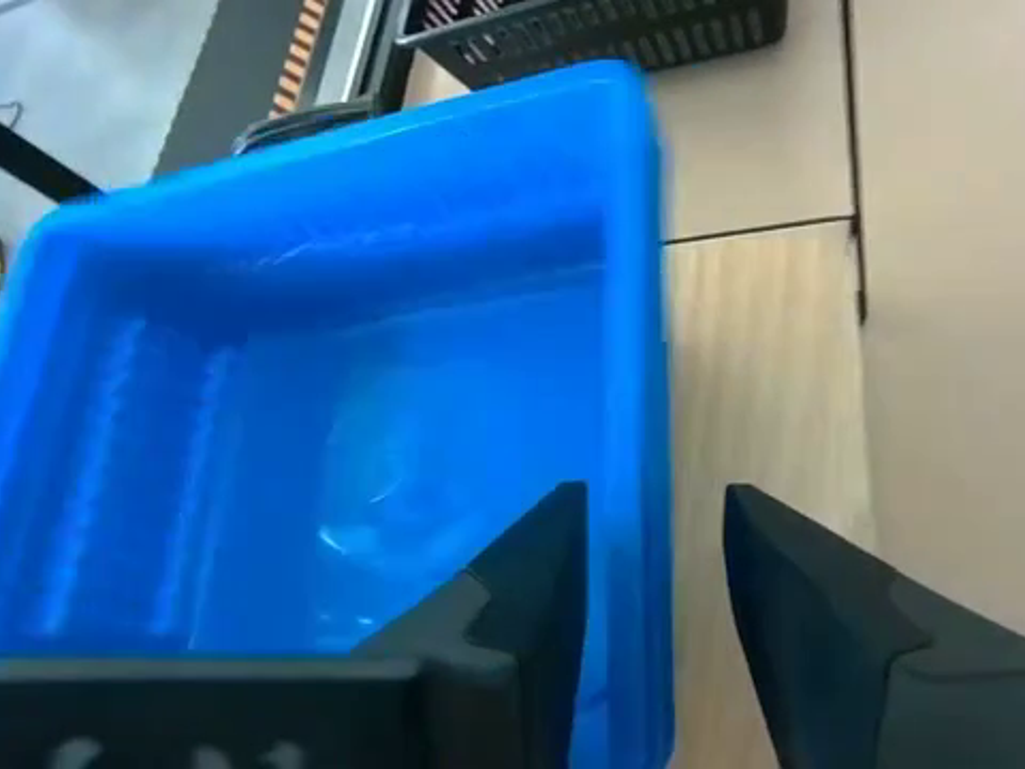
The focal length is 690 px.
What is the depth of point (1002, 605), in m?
0.18
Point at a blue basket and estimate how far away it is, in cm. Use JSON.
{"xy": [221, 430], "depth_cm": 21.5}
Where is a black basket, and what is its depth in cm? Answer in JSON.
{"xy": [496, 41], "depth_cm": 30.4}
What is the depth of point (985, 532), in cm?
19.1
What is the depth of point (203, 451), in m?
0.21
